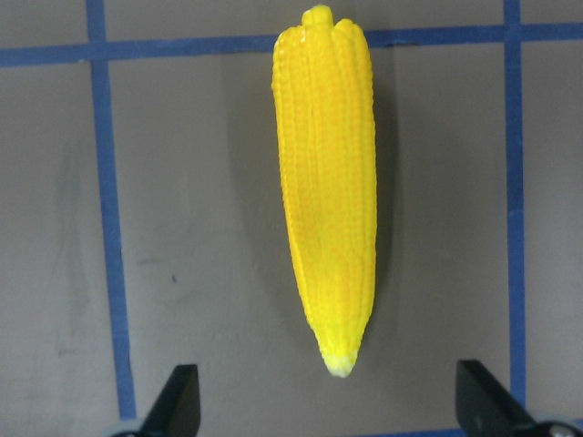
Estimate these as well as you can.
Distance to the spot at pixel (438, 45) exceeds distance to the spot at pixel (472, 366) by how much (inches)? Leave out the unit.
3.9
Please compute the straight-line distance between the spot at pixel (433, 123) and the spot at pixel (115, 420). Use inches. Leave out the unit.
10.1
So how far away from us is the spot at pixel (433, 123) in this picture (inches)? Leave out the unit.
9.5
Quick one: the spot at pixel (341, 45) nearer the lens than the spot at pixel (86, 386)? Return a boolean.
true
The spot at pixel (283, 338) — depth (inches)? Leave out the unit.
9.9
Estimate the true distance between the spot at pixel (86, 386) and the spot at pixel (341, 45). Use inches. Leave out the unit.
9.4
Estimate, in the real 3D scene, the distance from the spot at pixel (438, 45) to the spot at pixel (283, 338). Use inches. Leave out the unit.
7.5
